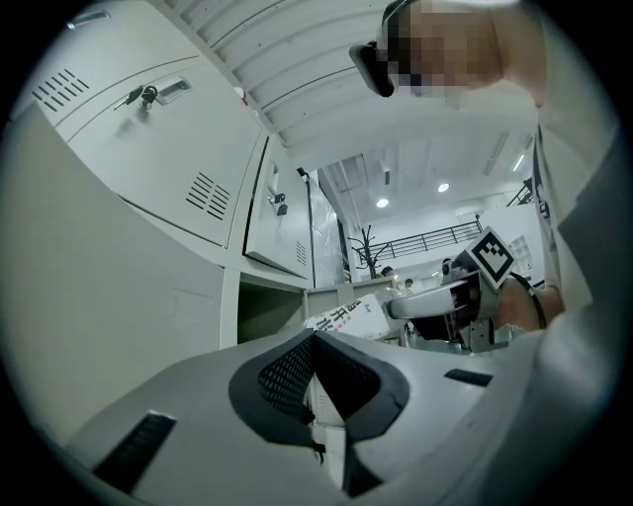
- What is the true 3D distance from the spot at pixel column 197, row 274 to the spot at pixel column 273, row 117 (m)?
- 1.603 metres
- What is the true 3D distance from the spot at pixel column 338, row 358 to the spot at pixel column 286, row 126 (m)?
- 1.713 metres
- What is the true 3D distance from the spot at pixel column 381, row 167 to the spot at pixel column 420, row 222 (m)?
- 2.995 metres
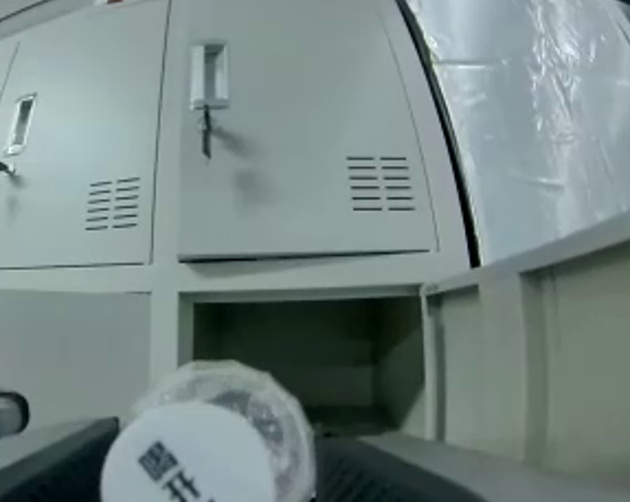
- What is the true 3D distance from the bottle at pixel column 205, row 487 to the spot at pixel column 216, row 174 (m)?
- 0.294 metres
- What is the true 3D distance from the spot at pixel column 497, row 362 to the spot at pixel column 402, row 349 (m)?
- 0.314 metres
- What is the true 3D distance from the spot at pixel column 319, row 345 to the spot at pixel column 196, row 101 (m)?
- 0.547 metres
